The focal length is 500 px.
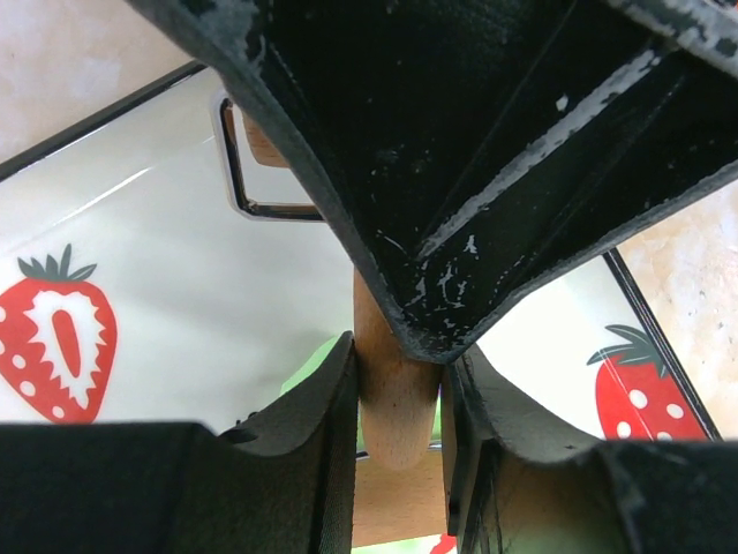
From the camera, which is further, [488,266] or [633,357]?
[633,357]

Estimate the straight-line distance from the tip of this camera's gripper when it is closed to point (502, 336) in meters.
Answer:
0.075

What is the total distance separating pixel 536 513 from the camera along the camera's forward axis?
0.050 meters

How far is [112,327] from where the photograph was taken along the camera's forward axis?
0.201m

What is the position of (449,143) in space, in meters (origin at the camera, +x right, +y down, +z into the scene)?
(0.010, -0.017, 0.064)

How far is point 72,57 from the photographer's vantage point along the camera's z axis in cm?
20.1

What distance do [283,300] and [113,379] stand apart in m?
0.072

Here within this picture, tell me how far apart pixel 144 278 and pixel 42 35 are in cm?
10.1

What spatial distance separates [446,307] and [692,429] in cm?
19.5

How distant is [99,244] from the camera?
0.201 m

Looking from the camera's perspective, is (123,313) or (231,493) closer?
(231,493)

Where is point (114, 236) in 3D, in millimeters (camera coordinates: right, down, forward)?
(-98, -16, 201)

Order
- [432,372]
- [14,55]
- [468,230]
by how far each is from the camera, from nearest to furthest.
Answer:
[468,230] → [432,372] → [14,55]

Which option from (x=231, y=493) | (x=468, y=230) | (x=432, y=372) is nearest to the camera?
(x=231, y=493)

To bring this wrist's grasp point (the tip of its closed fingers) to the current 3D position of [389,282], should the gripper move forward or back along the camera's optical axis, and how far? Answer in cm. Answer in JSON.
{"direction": "back", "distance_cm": 6.8}

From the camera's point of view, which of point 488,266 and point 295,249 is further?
point 295,249

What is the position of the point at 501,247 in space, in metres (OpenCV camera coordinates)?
(0.020, -0.004, 0.075)

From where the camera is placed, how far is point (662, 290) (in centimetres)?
21.5

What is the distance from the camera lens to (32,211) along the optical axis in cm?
20.0

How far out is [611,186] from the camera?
2.57 inches

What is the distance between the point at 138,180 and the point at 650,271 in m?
0.219

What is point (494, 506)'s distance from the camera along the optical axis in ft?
0.214

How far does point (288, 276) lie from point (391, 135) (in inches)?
5.72

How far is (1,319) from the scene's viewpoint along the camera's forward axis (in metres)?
0.199

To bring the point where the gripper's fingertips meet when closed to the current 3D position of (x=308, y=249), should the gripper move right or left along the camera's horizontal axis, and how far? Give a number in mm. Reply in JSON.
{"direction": "left", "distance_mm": 36}

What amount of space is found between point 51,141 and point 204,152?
5.7cm

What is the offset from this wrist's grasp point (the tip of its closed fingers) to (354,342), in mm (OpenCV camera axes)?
(-15, -2, -19)
